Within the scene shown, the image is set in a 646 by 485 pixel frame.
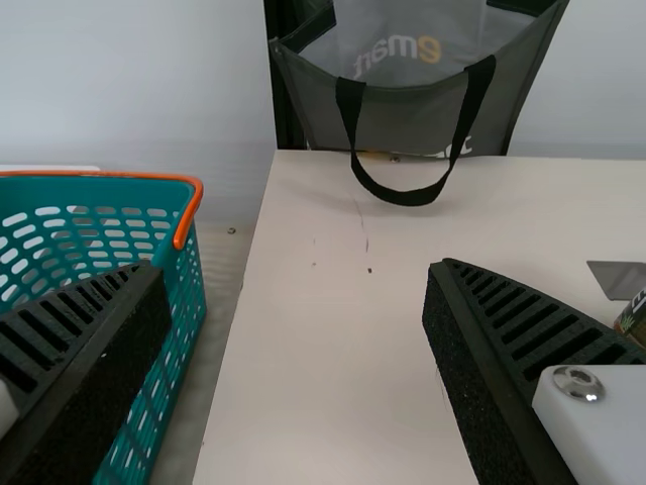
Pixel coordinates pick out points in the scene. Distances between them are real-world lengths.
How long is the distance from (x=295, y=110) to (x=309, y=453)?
1.351 ft

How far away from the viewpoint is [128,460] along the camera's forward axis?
32.5cm

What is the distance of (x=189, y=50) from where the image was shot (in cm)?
64.2

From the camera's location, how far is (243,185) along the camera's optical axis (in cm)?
82.7

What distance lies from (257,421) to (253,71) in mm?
561

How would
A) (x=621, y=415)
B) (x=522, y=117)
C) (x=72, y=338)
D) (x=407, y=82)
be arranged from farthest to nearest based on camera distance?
(x=522, y=117)
(x=407, y=82)
(x=72, y=338)
(x=621, y=415)

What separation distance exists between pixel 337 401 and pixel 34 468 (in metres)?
0.270

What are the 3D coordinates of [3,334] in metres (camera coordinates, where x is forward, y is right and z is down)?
(0.081, -0.067, 0.021)

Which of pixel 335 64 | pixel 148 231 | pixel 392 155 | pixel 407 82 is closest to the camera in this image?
pixel 335 64

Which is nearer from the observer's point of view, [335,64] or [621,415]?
[621,415]

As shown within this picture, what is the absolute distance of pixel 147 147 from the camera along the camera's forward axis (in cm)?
76.6

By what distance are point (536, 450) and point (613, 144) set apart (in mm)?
884

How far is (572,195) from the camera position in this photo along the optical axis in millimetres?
493

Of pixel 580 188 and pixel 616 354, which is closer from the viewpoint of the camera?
pixel 616 354

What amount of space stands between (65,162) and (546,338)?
92.3 centimetres

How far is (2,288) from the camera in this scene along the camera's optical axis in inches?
17.54

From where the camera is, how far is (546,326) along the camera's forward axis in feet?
0.274

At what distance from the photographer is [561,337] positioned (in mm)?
80

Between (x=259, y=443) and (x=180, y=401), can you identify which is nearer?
(x=259, y=443)

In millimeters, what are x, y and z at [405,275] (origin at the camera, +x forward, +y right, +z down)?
(401, 83, 40)

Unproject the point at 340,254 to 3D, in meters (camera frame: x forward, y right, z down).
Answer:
(0.422, 0.019, 0.019)

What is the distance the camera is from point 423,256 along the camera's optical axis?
0.419 m

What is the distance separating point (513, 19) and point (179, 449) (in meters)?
0.543
